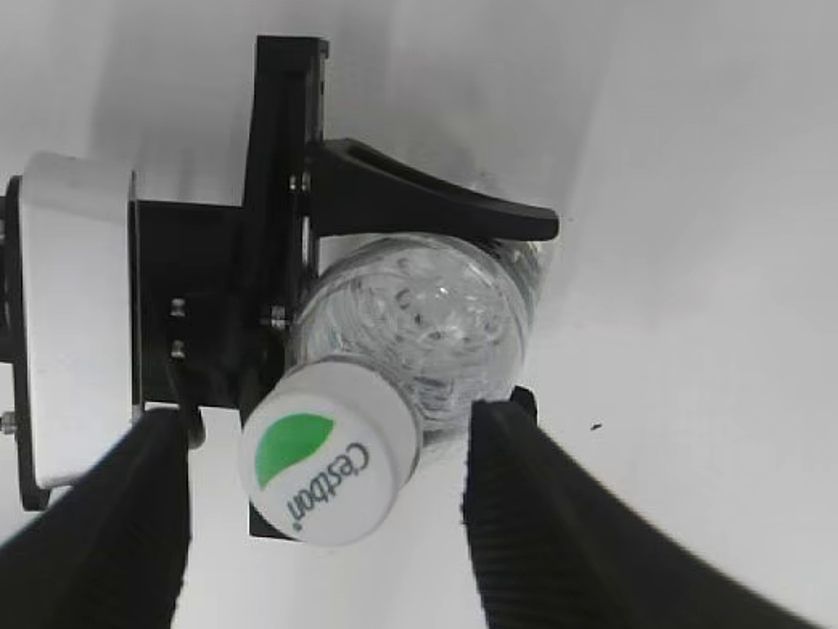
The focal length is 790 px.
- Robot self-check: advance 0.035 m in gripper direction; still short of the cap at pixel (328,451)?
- no
